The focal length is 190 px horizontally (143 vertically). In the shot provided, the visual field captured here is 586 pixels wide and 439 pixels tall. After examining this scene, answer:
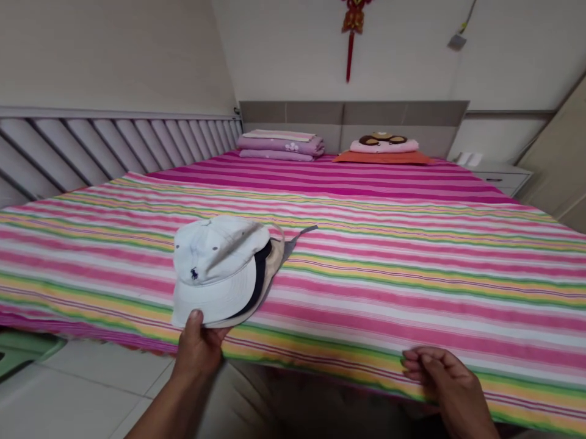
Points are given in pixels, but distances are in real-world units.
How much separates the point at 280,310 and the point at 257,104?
2.226 meters

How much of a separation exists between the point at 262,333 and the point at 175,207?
0.718m

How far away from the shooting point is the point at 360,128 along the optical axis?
170.2cm

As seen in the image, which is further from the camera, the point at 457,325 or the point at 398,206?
the point at 398,206

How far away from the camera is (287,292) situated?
0.413m

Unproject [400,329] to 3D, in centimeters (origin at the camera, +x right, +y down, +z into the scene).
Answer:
(19.1, 26.0, 31.3)

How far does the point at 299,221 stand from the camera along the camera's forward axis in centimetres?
67.2

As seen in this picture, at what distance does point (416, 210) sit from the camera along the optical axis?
2.293ft

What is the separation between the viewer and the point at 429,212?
2.217 feet

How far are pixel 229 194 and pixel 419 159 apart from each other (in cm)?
138.9

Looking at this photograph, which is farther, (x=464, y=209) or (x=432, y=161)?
(x=432, y=161)

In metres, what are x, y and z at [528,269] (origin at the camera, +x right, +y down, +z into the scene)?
(0.585, 0.166, 0.397)

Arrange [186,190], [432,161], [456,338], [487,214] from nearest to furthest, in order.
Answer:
1. [456,338]
2. [487,214]
3. [186,190]
4. [432,161]

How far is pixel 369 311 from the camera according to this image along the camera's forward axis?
0.349 m

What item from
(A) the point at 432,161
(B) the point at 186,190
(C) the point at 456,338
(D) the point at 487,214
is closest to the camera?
(C) the point at 456,338

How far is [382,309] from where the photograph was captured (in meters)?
0.347

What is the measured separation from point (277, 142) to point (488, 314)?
1.706 m

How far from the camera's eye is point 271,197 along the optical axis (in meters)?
0.867

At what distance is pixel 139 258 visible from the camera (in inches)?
22.10

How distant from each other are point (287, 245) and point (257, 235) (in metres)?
0.150

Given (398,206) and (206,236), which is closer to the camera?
(206,236)

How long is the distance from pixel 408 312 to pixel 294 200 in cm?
63.2

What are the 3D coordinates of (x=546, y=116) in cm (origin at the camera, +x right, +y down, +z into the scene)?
(203.6, -110.9, 128.6)
